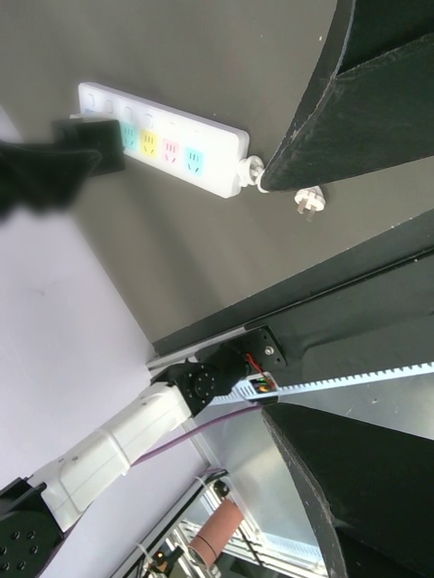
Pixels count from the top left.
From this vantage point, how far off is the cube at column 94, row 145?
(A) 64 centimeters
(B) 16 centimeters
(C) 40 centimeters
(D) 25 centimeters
C
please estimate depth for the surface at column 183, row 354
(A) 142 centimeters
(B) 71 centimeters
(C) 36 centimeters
B
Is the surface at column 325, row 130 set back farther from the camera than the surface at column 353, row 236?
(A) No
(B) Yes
A
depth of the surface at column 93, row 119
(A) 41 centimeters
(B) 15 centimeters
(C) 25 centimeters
A
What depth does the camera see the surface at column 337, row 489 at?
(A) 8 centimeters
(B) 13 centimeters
A
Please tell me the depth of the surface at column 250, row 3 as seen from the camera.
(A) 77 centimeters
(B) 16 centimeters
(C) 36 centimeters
C
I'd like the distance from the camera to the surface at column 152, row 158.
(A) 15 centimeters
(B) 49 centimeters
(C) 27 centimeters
B
